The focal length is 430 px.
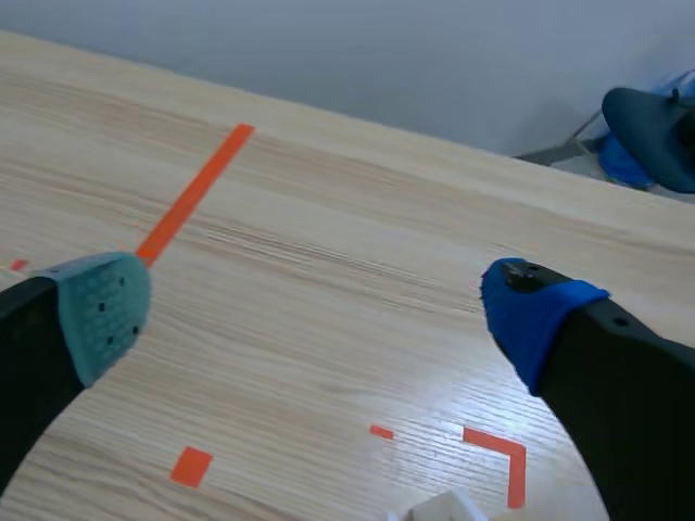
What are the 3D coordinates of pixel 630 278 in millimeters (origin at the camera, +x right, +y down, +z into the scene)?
(254, 18, 386)

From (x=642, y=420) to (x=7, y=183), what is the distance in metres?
0.485

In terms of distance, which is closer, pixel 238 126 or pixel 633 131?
pixel 238 126

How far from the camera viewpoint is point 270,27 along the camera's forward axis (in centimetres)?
87.7

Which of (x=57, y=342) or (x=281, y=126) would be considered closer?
(x=57, y=342)

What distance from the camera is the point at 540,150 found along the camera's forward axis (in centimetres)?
155.8

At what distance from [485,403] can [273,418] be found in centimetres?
14.9

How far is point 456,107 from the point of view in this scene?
1.244 metres

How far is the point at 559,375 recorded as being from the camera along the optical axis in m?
0.088

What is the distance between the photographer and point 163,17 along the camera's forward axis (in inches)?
31.33

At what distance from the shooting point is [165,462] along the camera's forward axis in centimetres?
25.7

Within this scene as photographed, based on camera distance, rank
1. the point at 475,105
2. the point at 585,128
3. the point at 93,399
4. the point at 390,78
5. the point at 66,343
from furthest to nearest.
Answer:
the point at 585,128, the point at 475,105, the point at 390,78, the point at 93,399, the point at 66,343

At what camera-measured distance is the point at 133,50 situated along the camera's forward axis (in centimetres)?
82.4

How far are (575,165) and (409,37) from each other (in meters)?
1.020

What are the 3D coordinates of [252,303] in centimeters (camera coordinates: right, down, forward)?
(-7.9, 3.5, 33.1)

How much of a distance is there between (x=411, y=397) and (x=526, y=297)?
22.3 cm

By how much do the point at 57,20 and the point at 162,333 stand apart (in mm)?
756

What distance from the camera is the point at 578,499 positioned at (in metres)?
0.268

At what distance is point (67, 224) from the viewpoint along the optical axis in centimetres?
35.8

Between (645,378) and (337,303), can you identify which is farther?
(337,303)

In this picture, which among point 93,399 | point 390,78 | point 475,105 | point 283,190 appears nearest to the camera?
point 93,399

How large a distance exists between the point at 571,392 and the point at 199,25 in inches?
37.60

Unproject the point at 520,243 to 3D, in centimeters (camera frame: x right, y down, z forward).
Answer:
(15.6, -1.4, 39.8)
